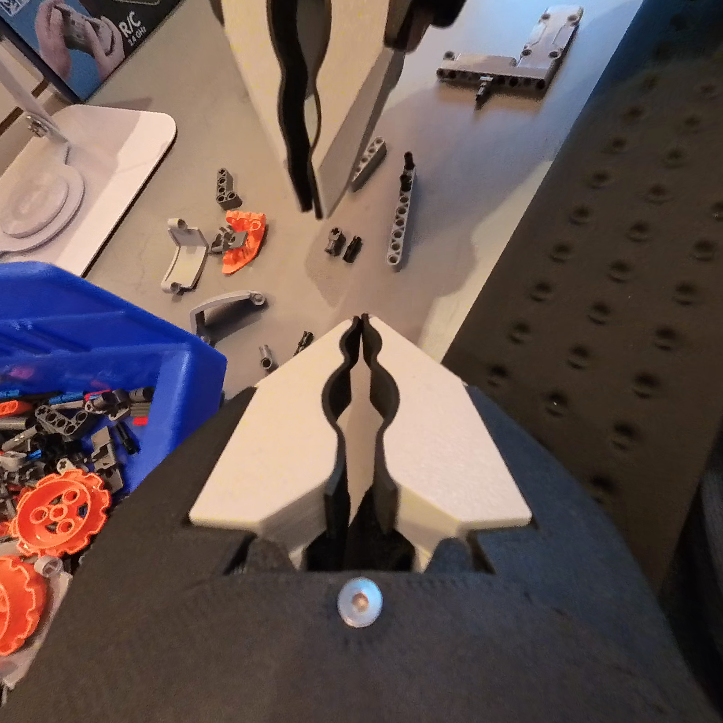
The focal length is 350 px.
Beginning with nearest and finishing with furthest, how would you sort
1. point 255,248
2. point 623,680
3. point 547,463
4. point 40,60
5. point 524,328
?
point 623,680 → point 547,463 → point 524,328 → point 255,248 → point 40,60

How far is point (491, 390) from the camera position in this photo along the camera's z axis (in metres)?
0.145

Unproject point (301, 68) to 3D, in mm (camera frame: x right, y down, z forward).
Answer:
(-21, -107, 127)

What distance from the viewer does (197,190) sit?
0.849ft

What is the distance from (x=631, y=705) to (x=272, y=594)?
4.5cm

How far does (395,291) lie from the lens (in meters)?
0.194

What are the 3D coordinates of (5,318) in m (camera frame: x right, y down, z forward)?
(-0.137, -0.017, 0.138)

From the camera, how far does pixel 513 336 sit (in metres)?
0.150

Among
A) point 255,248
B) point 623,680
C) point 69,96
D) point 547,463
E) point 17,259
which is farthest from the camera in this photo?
point 69,96

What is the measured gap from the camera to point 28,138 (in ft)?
1.111

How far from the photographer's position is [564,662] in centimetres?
4.4

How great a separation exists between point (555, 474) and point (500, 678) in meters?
0.040

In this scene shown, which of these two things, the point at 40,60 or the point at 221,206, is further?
the point at 40,60

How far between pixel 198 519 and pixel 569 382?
0.444ft

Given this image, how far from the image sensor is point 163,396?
14.5cm

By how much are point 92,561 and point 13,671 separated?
0.166m

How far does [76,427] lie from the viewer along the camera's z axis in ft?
0.650

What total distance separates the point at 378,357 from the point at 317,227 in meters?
0.146

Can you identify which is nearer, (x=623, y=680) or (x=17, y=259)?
(x=623, y=680)

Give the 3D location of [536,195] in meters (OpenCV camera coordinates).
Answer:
(0.090, -0.085, 0.179)

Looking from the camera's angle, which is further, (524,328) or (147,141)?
(147,141)

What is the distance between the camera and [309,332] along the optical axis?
19.4cm

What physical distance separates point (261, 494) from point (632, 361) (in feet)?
0.470
